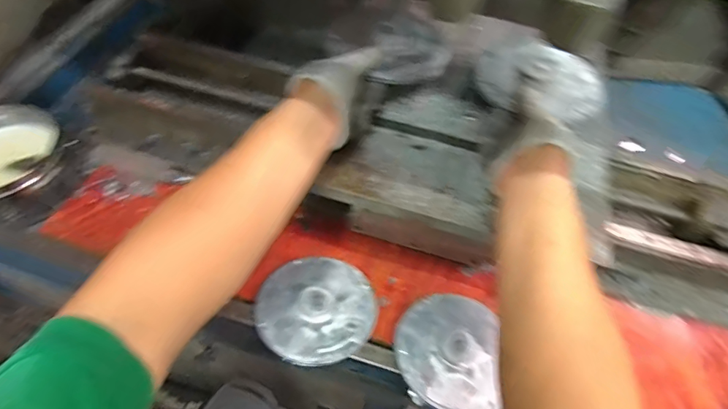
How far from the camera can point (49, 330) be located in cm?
27.7

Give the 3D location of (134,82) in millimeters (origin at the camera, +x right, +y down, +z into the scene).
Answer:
(-354, -188, 674)

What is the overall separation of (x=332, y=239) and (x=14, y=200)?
1.363 ft

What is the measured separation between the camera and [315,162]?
0.40m

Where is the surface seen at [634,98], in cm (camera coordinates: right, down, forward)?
(55.5, -21.9, 89.6)

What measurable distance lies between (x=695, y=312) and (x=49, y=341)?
70.1cm

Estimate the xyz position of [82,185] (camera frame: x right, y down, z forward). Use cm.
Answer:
(-40.3, -2.7, 62.6)

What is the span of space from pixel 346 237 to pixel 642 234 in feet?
1.26

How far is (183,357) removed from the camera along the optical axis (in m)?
0.86

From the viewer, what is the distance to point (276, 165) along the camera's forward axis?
0.37 m

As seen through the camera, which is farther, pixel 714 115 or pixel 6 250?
pixel 714 115

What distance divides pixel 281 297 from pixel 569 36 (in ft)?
1.38

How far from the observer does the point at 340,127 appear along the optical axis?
404mm

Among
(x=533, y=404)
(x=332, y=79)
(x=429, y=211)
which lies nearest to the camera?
(x=533, y=404)

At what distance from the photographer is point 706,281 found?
1.840ft

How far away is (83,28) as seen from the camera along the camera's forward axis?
786 millimetres

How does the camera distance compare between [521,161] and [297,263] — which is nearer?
[521,161]

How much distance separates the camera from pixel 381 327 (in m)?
0.52

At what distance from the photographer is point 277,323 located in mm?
502

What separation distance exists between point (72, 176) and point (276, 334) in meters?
0.39

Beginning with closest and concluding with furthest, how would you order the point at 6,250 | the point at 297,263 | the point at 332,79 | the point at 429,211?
1. the point at 332,79
2. the point at 429,211
3. the point at 297,263
4. the point at 6,250

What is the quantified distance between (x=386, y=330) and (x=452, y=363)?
8.4 cm

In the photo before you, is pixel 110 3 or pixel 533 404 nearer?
pixel 533 404
